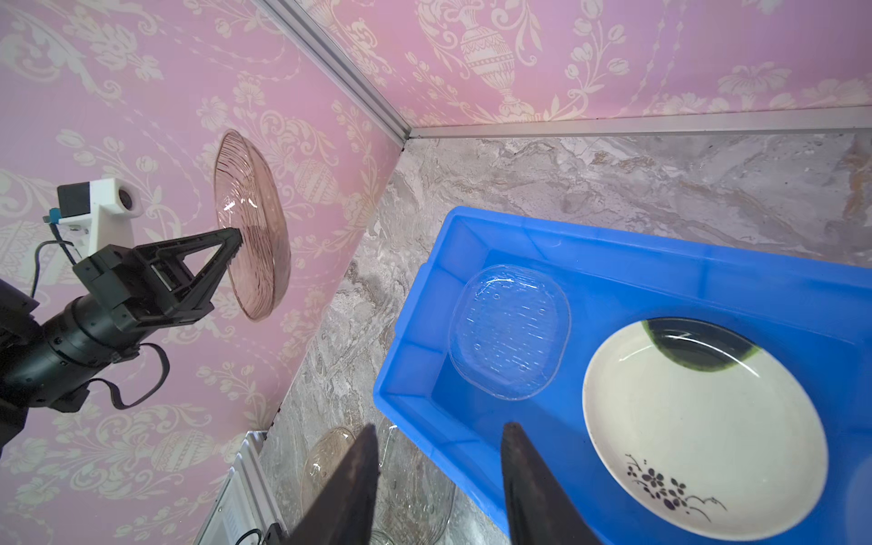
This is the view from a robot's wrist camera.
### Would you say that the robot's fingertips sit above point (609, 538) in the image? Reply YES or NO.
YES.

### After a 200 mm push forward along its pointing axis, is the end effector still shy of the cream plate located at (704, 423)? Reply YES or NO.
NO.

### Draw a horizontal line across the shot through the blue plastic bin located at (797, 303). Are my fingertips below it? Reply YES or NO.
YES.

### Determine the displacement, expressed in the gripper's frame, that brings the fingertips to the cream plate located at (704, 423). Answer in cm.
22.0 cm right, then 13.2 cm down, then 11.1 cm forward.

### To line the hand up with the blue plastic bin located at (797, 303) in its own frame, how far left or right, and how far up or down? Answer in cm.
25.2 cm right, then 2.9 cm down.

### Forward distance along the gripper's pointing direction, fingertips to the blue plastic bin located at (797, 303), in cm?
Approx. 12.0 cm.

